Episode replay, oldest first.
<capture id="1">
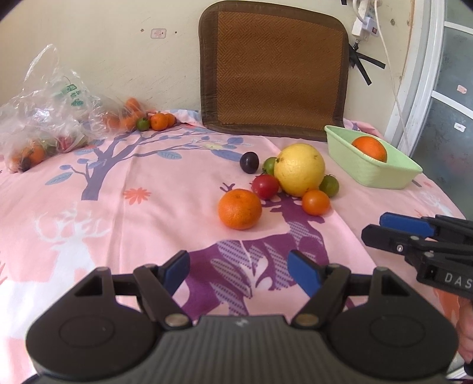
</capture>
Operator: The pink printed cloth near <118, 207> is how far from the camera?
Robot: 208mm.
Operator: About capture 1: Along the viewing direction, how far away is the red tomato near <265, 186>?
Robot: 243mm.
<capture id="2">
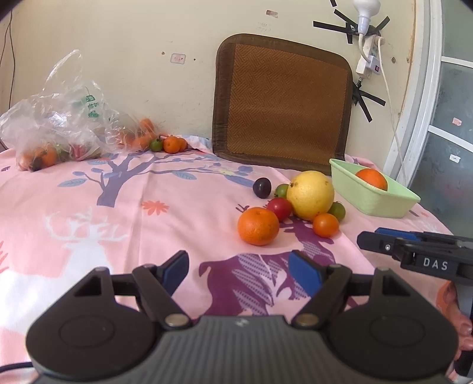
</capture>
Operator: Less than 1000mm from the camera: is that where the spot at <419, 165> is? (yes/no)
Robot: Yes.
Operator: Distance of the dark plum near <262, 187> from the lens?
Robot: 309mm.
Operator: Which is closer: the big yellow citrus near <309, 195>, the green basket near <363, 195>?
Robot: The big yellow citrus.
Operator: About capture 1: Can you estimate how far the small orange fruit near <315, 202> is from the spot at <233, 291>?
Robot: 133mm.
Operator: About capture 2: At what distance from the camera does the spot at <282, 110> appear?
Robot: 518mm.
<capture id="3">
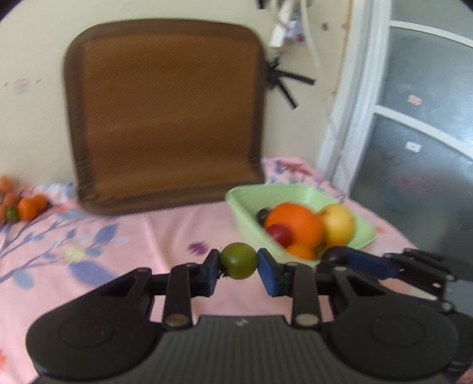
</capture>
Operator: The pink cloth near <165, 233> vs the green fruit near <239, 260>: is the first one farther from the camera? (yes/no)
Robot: Yes.
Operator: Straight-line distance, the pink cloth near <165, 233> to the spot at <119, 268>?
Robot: 85mm.
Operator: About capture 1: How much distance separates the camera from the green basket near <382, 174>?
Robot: 298mm.
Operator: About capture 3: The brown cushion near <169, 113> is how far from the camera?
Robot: 350mm.
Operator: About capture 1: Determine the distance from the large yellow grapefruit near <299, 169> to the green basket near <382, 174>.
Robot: 173mm.
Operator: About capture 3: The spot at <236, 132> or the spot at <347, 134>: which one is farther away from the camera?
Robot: The spot at <347, 134>.
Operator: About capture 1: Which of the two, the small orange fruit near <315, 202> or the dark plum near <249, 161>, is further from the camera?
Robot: The dark plum.
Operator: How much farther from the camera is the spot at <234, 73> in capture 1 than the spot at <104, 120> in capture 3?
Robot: 143mm.
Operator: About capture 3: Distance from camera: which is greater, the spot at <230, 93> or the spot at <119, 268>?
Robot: The spot at <230, 93>.
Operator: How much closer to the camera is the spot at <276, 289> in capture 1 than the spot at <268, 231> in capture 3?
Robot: 69mm.
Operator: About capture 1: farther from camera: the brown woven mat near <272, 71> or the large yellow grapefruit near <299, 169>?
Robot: The brown woven mat.
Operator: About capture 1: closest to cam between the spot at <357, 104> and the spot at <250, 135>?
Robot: The spot at <250, 135>.
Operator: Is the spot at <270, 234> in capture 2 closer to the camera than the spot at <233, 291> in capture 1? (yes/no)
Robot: No.
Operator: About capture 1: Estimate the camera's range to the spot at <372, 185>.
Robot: 321mm.
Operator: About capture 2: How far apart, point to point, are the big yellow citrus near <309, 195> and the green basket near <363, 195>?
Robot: 150mm.
